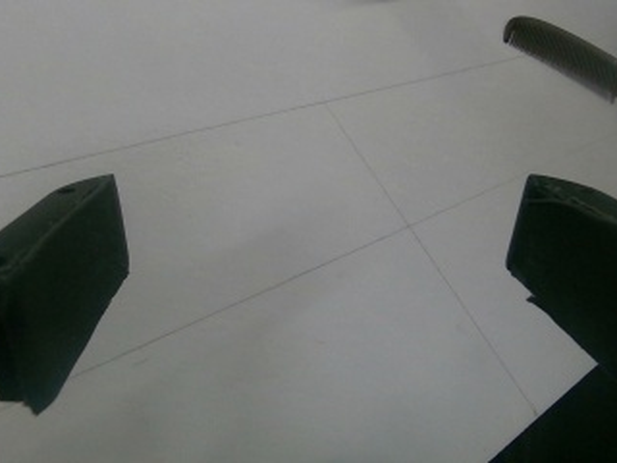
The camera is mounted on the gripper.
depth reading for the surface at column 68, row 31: 221 mm
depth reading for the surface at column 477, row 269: 230 mm
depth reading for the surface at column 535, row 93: 332 mm
